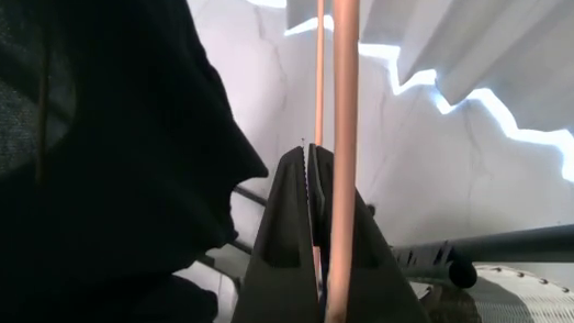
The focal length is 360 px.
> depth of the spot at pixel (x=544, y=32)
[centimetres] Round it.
83 centimetres
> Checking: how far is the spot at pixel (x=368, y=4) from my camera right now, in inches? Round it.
38 inches
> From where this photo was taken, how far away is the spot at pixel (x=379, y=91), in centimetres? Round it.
117 centimetres
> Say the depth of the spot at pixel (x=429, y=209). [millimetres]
1071 millimetres
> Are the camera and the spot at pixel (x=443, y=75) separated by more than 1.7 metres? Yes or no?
no
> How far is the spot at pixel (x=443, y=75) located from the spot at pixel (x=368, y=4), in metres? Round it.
0.33 metres
